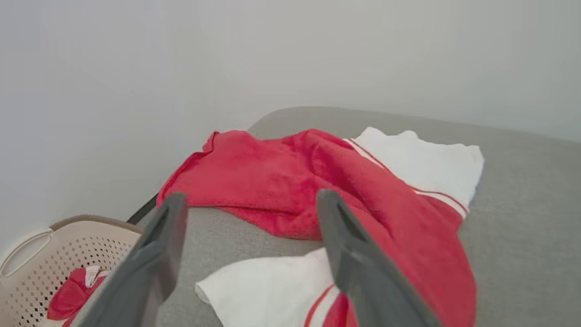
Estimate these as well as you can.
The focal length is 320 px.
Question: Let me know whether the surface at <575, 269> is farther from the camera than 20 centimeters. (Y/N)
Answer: Y

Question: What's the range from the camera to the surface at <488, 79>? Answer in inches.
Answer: about 20.6 inches

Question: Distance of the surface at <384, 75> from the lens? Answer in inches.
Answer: about 23.4 inches

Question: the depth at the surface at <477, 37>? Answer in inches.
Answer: about 19.5 inches

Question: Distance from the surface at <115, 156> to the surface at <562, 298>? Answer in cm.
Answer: about 77.2 centimeters

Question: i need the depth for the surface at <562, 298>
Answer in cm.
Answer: about 24.2 centimeters

